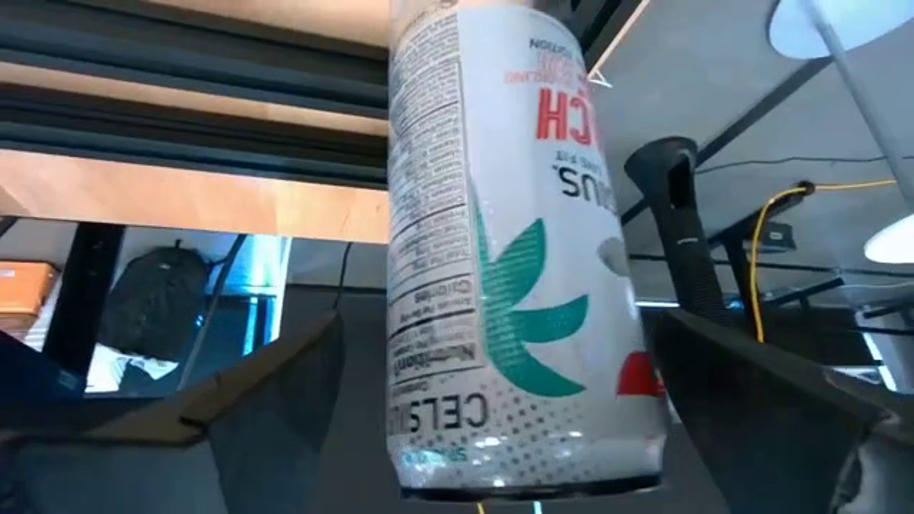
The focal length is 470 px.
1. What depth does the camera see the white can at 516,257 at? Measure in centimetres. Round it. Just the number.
9
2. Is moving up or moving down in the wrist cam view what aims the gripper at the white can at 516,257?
up
